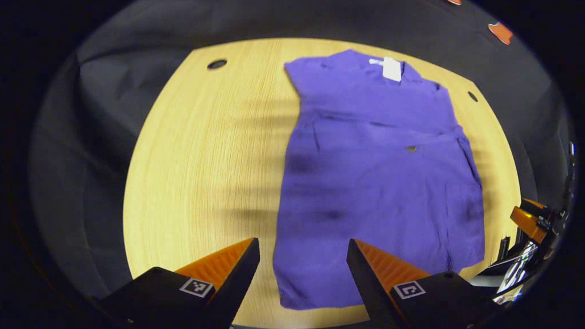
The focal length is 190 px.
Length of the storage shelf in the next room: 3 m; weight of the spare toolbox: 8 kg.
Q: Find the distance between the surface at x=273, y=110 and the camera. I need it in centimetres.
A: 32.6
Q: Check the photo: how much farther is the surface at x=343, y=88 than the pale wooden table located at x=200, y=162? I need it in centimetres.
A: 5.5
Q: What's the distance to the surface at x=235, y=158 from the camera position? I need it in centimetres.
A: 28.9
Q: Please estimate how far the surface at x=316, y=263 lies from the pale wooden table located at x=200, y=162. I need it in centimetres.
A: 26.2
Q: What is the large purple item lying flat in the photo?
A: It is a garment made of purple fabric.
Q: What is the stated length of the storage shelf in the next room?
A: 3 m
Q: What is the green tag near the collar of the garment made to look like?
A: The tag near the collar is white, not green.
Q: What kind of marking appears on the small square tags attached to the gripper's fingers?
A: A white pattern on black.
